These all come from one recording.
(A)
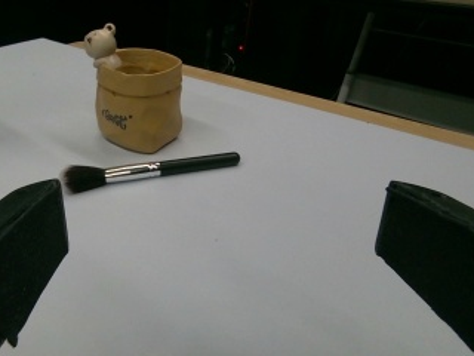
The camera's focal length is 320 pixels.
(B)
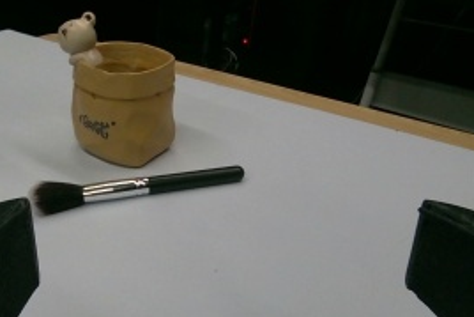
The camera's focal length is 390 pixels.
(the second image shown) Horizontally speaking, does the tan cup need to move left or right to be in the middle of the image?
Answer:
right
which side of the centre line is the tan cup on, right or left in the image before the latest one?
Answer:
left
